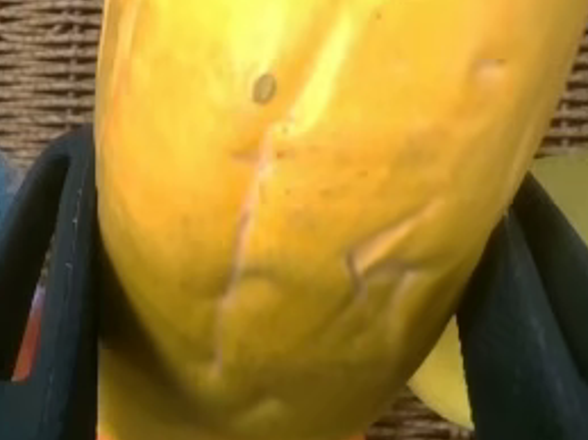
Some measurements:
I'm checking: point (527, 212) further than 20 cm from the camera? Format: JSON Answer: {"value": false}
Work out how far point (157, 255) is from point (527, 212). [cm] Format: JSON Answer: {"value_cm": 6}
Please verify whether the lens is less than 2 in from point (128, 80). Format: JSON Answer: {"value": false}
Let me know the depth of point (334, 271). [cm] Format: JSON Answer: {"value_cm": 9}
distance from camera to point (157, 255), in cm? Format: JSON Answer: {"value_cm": 10}
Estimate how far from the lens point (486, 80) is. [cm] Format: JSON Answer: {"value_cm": 8}
